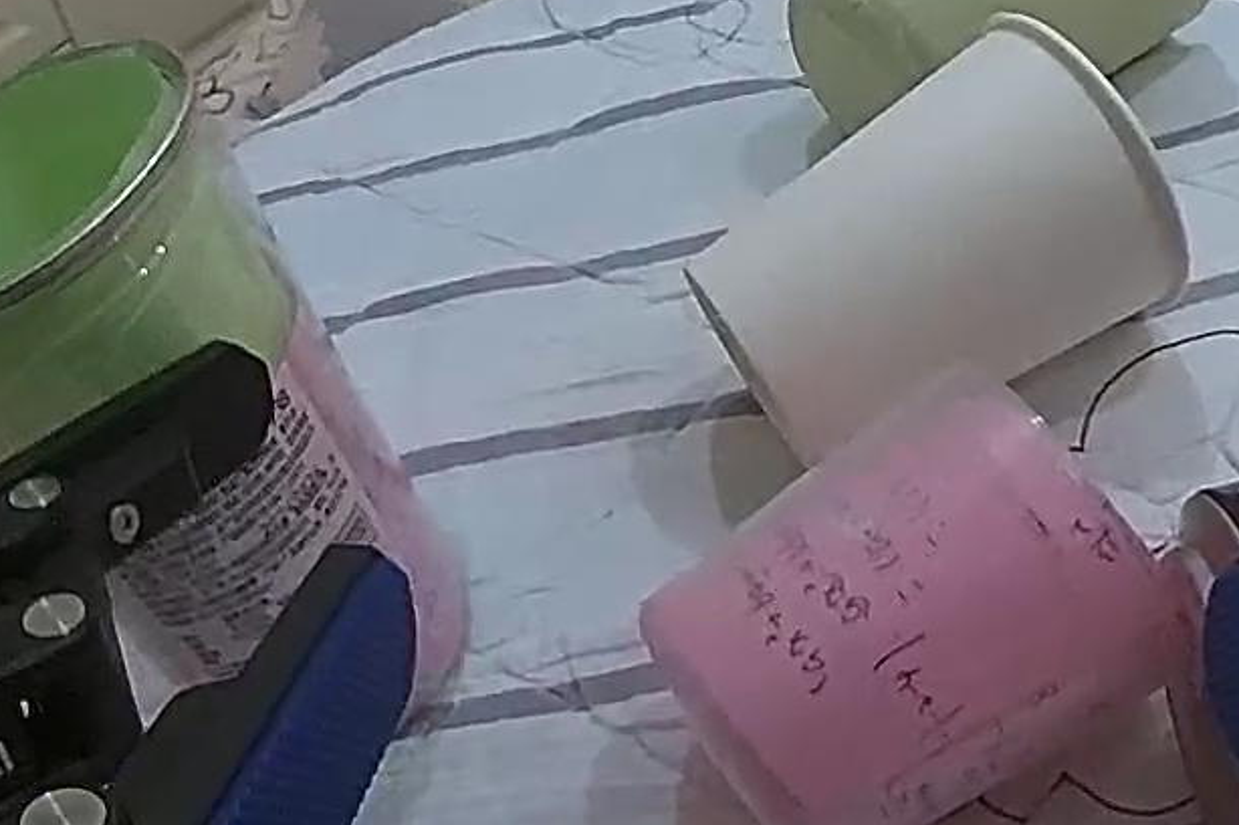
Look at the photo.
closest to lens, the pink cup near <929, 640> or the white cup near <949, 257> = the pink cup
the white cup near <949, 257> max extent = 9.2 centimeters
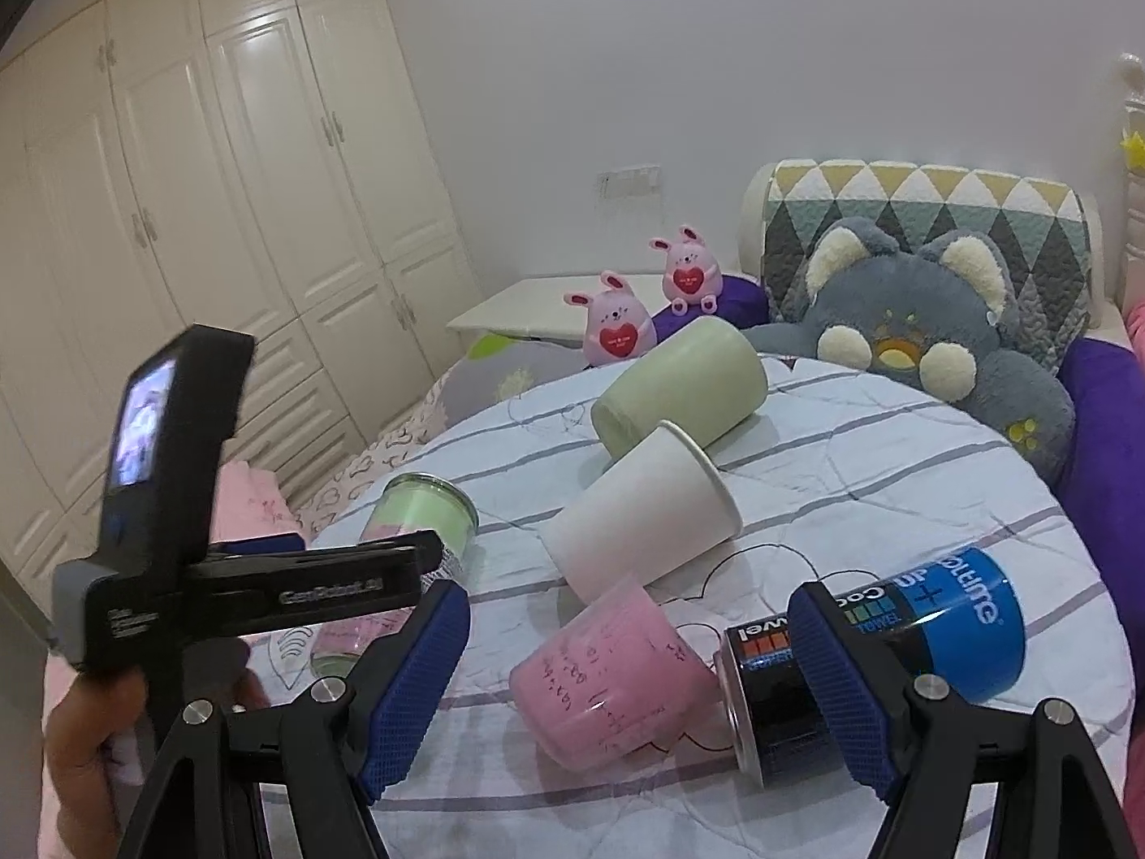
closest to lens, the blue-black can or the grey plush cat = the blue-black can
